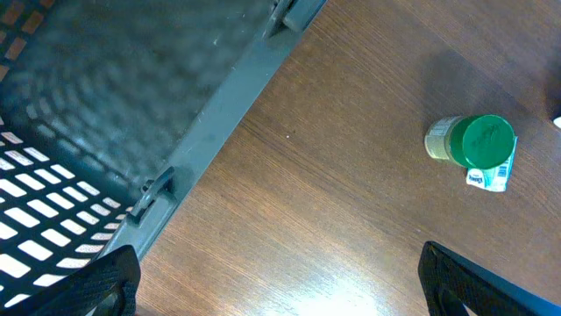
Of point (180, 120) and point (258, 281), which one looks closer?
point (180, 120)

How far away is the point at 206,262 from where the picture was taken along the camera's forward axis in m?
0.416

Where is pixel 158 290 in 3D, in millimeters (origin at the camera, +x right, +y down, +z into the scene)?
(-181, 193, 415)

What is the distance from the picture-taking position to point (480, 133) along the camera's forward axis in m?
0.338

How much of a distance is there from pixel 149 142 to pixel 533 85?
0.560m

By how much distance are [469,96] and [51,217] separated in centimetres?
54.3

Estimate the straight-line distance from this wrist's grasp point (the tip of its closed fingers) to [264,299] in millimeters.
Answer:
378

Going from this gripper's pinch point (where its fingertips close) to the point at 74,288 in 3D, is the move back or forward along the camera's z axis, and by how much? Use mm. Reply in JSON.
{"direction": "back", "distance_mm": 29}

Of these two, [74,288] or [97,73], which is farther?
[97,73]

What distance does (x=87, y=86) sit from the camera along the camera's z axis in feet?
1.159

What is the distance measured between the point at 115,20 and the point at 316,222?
1.235ft

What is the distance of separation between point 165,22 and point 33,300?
0.365 m

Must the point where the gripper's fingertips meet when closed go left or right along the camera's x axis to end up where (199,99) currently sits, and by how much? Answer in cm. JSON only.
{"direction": "left", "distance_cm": 10.4}

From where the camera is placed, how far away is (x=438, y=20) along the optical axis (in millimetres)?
406

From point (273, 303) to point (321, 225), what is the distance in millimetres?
140

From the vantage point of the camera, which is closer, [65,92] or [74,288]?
[74,288]

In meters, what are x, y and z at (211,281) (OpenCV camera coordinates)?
(-0.103, 0.181, 0.419)

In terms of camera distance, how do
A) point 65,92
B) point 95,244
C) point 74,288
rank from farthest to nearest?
point 65,92 → point 95,244 → point 74,288

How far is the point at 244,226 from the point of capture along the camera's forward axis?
415 millimetres

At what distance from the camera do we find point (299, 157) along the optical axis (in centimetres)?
41.0

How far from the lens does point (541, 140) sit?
0.433 m

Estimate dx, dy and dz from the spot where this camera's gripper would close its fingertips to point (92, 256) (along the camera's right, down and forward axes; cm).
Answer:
(-17.2, 5.6, 16.2)

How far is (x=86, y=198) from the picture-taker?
325mm

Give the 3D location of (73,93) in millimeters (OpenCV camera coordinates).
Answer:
(-261, -81, 353)

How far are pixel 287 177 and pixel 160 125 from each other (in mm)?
184

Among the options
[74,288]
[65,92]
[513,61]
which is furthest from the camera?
[513,61]

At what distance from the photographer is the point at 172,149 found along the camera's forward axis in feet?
1.206
